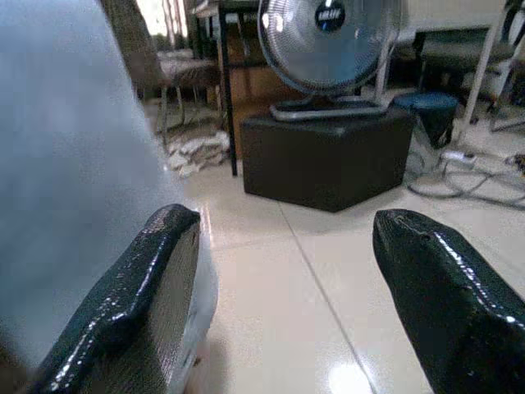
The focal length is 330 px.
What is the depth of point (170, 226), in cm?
8.1
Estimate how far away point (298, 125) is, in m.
1.002
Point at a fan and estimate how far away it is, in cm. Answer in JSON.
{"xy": [327, 37], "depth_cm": 98.3}
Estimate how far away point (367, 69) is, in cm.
100.4
